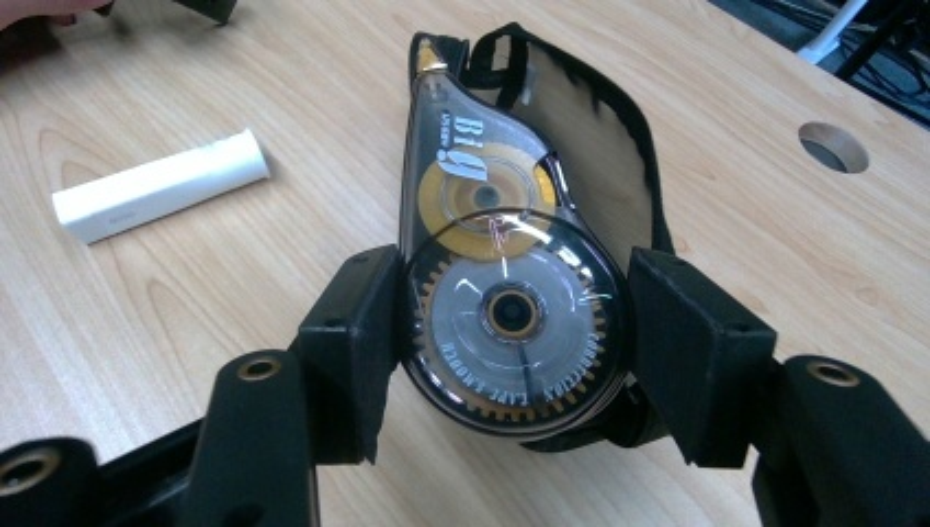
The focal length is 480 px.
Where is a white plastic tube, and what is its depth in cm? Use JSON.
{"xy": [108, 205], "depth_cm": 21.1}
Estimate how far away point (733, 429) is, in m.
0.070
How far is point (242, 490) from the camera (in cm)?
4.6
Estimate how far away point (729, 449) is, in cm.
7.1
